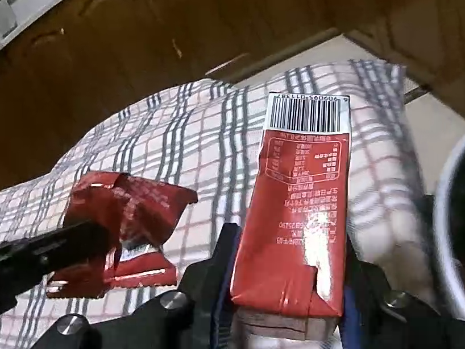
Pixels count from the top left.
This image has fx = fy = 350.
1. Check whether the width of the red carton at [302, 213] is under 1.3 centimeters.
No
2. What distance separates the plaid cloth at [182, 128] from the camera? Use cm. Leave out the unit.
40.4
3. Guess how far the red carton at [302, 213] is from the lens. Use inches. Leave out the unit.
4.0
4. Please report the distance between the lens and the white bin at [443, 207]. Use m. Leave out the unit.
0.165
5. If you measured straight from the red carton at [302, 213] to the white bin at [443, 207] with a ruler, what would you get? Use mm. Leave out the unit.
101
